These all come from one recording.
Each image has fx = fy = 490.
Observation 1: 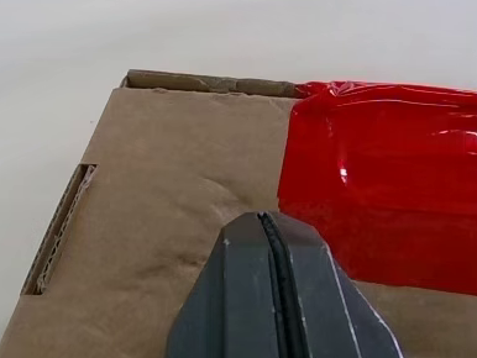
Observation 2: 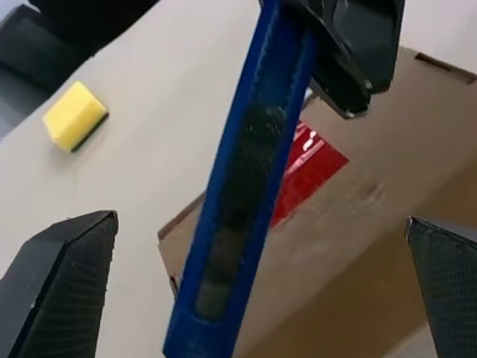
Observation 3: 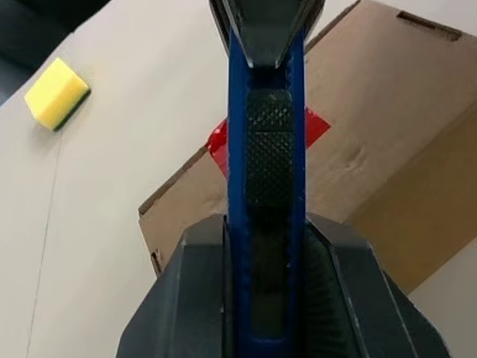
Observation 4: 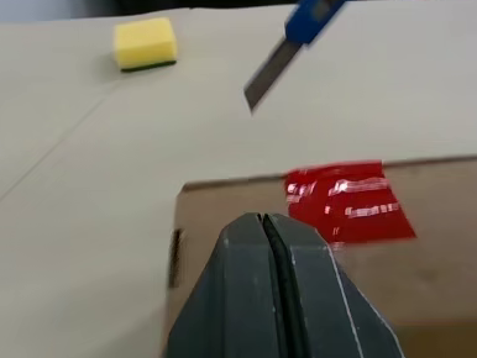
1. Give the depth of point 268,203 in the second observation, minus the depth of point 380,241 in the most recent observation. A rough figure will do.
-77 millimeters.
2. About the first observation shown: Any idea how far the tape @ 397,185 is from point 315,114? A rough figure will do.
About 28 millimeters.
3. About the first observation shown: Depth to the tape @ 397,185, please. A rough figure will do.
About 110 millimeters.
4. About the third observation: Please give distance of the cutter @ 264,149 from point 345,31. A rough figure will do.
About 158 millimeters.
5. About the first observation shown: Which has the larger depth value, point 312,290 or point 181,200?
Point 181,200.
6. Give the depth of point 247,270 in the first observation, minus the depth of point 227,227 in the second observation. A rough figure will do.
-28 millimeters.
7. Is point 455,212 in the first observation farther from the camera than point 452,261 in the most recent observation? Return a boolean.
False
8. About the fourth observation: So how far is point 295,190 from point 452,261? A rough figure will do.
About 65 millimeters.
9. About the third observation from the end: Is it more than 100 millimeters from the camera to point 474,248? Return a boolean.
False
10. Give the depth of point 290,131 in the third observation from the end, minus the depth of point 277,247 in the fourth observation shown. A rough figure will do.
27 millimeters.
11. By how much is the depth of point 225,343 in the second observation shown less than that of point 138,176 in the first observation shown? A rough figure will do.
23 millimeters.
